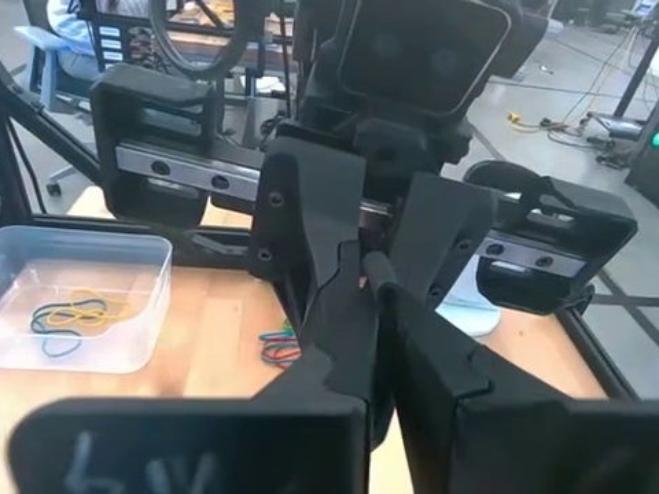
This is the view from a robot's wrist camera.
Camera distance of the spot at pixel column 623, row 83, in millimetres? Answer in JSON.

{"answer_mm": 4222}

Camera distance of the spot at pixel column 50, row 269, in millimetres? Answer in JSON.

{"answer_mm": 568}

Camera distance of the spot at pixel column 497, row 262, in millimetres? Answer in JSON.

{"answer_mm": 185}

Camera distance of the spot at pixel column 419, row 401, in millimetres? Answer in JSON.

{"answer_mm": 79}

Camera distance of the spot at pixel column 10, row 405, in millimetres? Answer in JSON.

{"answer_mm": 416}

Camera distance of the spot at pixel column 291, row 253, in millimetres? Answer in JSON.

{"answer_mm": 155}

